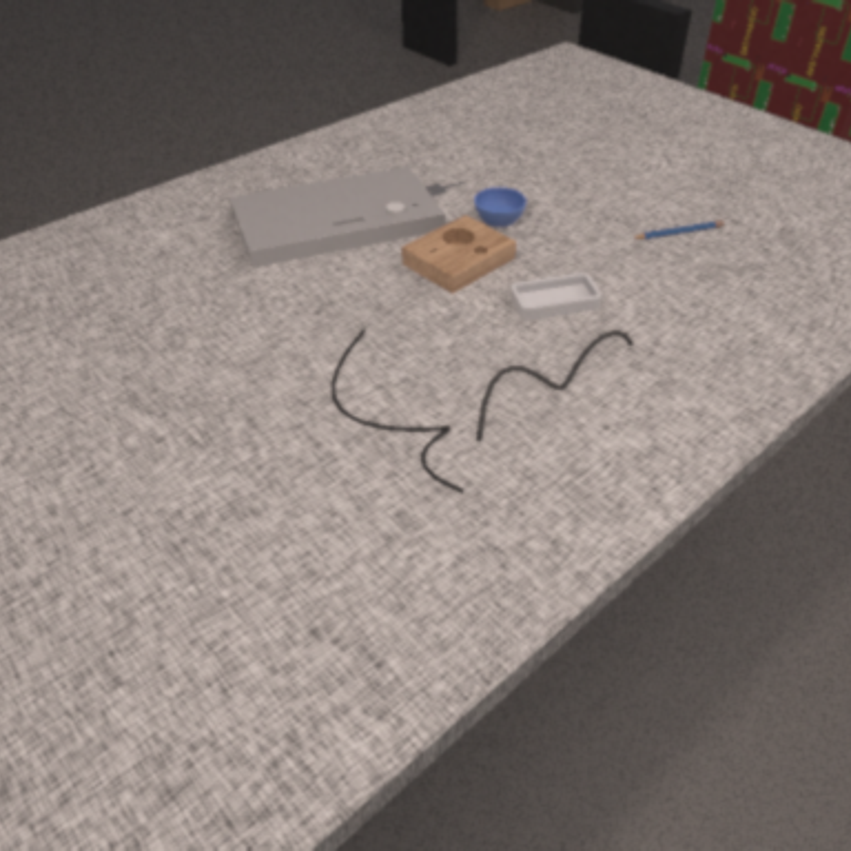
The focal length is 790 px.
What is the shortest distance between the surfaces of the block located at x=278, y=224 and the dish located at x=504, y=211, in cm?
roughly 3.7 cm

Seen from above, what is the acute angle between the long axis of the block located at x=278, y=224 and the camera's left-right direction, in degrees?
roughly 20°

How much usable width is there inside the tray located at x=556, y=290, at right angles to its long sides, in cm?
roughly 3.5 cm

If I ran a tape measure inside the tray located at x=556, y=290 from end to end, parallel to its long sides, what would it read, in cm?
roughly 7.3 cm

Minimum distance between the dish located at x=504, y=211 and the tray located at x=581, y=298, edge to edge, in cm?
roughly 11.5 cm

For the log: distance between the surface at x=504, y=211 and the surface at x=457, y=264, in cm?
roughly 14.2 cm

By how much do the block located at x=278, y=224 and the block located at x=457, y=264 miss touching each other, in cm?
roughly 1.7 cm

